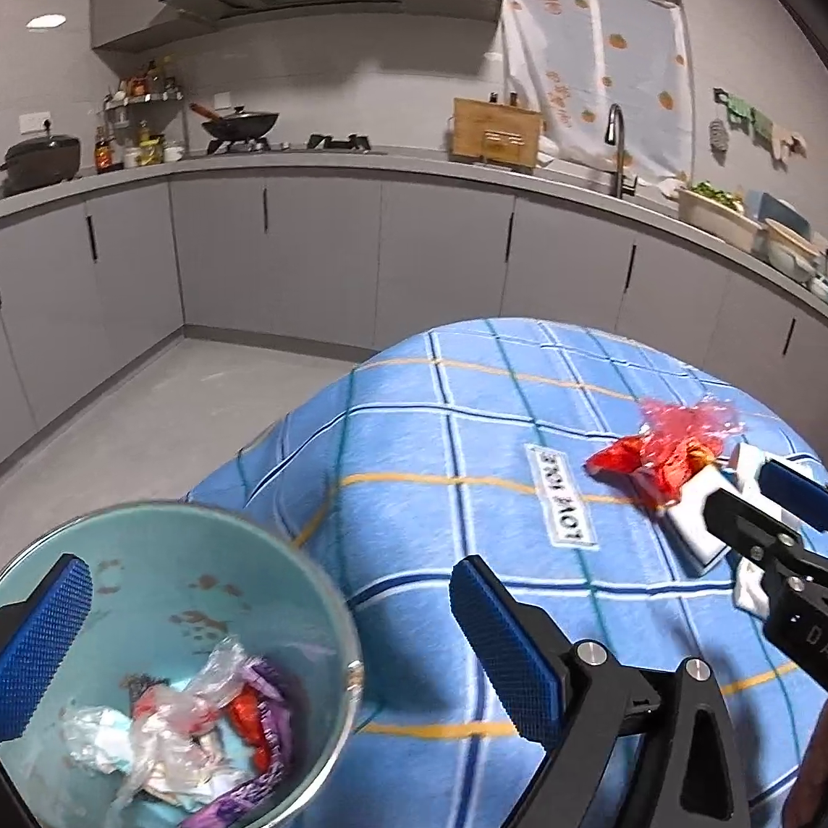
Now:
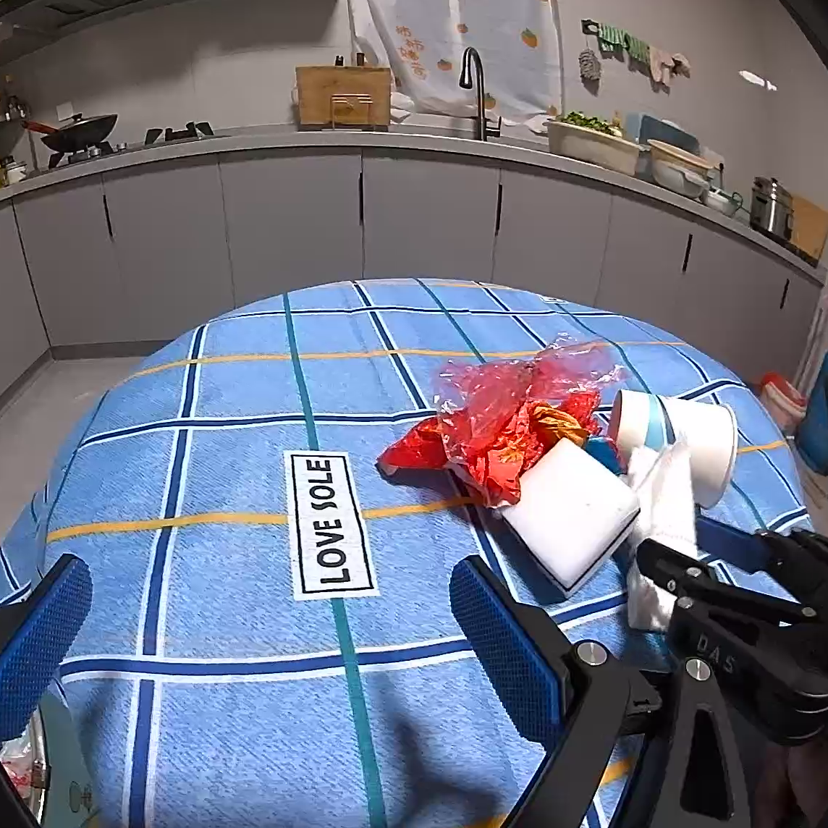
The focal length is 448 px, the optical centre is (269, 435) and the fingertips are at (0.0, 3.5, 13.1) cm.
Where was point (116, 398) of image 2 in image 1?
[371, 377]
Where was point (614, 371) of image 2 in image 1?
[739, 426]
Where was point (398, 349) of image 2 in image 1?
[583, 384]
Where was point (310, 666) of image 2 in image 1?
[569, 588]
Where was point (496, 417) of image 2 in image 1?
[669, 443]
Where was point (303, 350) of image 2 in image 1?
[516, 370]
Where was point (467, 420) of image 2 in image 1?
[657, 441]
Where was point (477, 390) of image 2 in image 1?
[663, 421]
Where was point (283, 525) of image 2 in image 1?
[535, 495]
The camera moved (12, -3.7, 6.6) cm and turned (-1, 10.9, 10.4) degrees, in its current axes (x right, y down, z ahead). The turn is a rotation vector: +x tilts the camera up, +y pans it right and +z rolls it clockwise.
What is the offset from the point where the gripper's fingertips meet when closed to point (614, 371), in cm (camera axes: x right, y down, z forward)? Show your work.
Same point in image 1: (739, 426)
Lens distortion: too large to triangulate
Depth by eye ≈ 20.5 cm
Right of the camera ≈ 20.4 cm
Down from the camera ≈ -3.8 cm
From the fingertips = (right, down, depth) - fingertips = (20.4, -3.8, 20.5) - (0.0, 3.5, 13.1) = (20.4, -7.3, 7.4) cm
Would the fingertips close on that exact spot? no
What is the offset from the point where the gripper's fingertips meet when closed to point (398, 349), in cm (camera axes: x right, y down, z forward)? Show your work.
Same point in image 1: (583, 384)
Lens distortion: too large to triangulate
Depth by eye ≈ 35.2 cm
Right of the camera ≈ 10.6 cm
Down from the camera ≈ -7.1 cm
From the fingertips = (right, down, depth) - fingertips = (10.6, -7.1, 35.2) - (0.0, 3.5, 13.1) = (10.6, -10.6, 22.1) cm
Would the fingertips close on that exact spot? no
